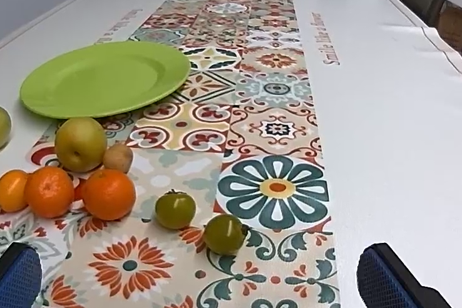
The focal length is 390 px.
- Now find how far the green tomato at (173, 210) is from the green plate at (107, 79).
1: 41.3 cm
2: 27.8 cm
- 2
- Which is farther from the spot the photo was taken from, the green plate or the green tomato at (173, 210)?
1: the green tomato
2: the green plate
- 2
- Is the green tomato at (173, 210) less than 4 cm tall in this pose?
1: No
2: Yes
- 2
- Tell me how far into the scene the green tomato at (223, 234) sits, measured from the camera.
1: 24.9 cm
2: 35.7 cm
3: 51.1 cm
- 1
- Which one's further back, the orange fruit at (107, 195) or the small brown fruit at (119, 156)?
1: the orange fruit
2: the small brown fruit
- 2
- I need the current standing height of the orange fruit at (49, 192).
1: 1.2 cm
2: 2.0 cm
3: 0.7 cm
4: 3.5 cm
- 4
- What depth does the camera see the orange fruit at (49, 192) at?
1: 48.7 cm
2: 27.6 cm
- 2
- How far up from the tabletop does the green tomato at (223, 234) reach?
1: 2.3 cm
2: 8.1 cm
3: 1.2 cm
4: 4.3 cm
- 1
